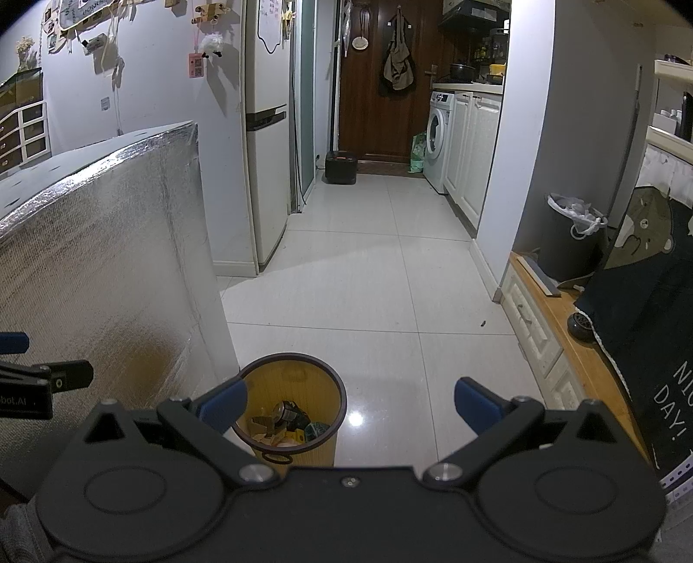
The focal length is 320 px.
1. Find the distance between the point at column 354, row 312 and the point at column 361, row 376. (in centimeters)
31.2 centimeters
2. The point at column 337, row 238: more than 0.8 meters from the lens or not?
yes
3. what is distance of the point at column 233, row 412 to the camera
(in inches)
4.4 inches
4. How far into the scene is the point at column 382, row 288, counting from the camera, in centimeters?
138.1 centimeters
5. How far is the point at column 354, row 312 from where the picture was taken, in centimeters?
125.1 centimeters
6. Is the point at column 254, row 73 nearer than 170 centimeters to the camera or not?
yes
